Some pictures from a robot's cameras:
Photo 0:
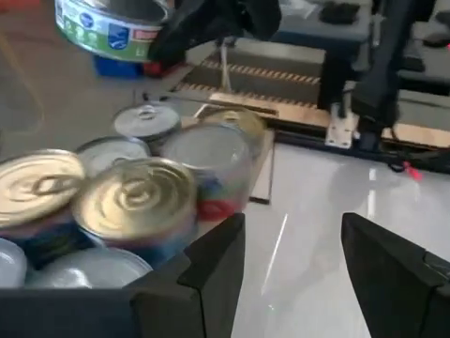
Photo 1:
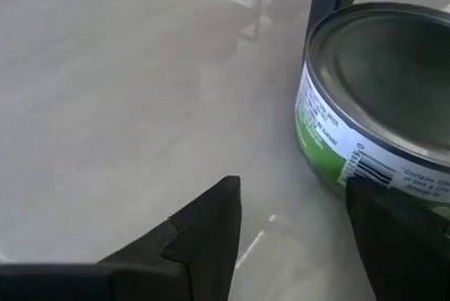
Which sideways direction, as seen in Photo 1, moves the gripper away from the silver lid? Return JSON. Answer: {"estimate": "left"}
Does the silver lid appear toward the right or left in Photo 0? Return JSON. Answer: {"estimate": "left"}
